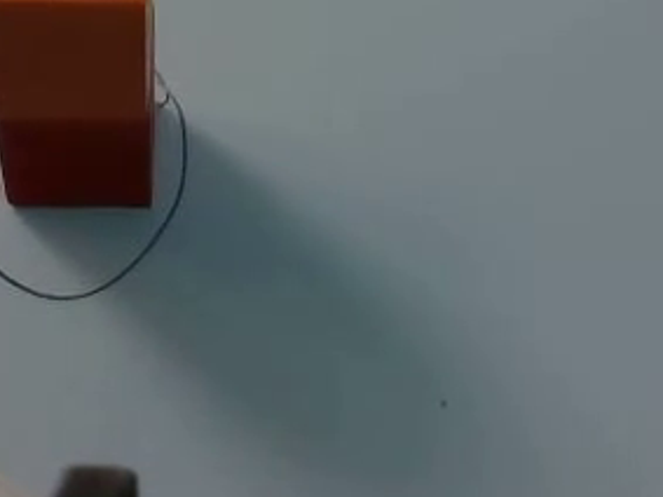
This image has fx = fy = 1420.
From the look of it, the red cube located at (73, 160) is 44.7 cm from the camera.
The depth of the spot at (19, 284) is 45.0 cm.
The distance between the camera and the spot at (97, 212) comes out to 46.9 cm.
Between the spot at (563, 233) and the spot at (390, 493), the greater distance from the camera belongs to the spot at (563, 233).
